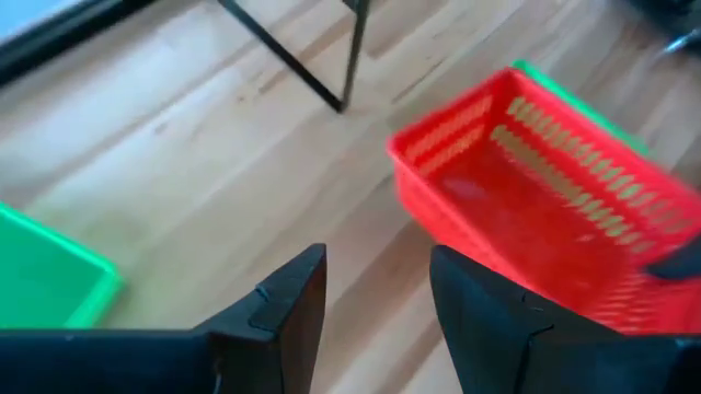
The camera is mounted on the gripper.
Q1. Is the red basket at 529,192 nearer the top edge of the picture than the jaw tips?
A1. Yes

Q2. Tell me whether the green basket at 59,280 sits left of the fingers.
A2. Yes

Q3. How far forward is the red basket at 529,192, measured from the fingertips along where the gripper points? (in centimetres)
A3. 22.3

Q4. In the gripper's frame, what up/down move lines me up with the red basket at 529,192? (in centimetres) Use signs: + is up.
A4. -5.2

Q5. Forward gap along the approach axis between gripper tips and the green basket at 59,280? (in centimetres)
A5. 12.9

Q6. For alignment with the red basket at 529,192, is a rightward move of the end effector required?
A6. Yes

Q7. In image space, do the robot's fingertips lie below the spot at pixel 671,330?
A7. No

